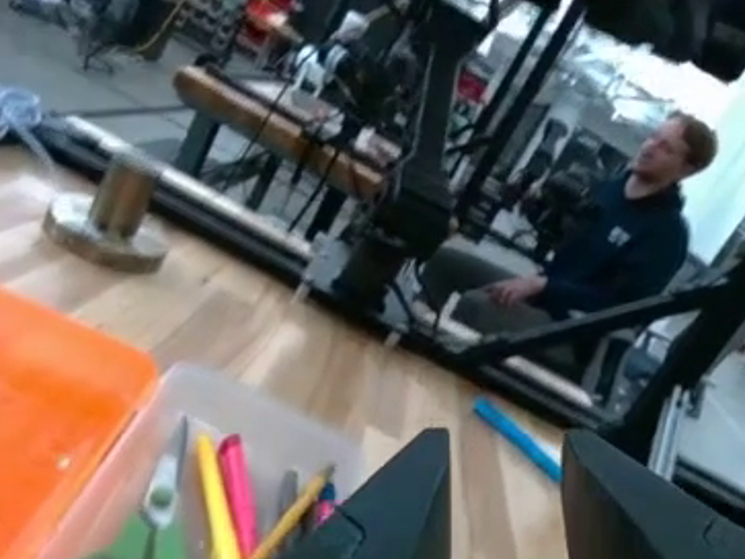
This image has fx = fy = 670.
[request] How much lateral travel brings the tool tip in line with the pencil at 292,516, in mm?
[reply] Should be 100 millimetres left.
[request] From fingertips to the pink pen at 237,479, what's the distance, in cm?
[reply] approx 29.6 centimetres
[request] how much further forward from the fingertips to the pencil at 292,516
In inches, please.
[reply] 8.5 inches ahead.
